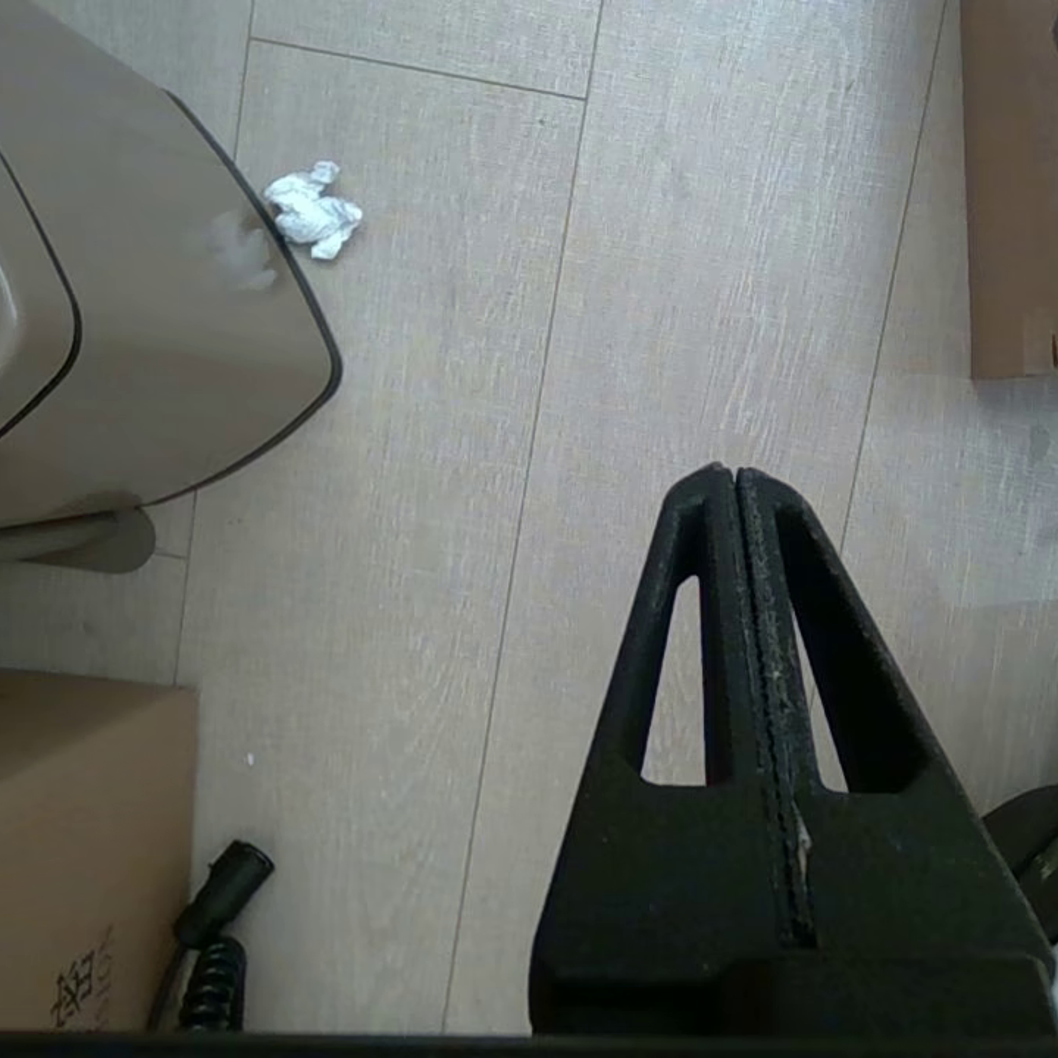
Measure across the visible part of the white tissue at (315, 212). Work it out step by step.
Physical span ≈ 5.1 cm
Edges: (295, 173), (336, 252)
Span in the image = √((336 - 295)² + (252 - 173)²) = 89 px
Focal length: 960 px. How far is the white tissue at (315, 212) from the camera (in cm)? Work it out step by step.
Depth = focal length × physical span / span in the image = 960 × 5.1 / 89 = 55.0 cm
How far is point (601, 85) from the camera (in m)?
0.55
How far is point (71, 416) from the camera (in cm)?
38.7
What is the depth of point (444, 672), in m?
0.62
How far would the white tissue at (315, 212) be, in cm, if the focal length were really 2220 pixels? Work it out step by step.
Depth = focal length × physical span / span in the image = 2220 × 5.1 / 89 = 127.2 cm
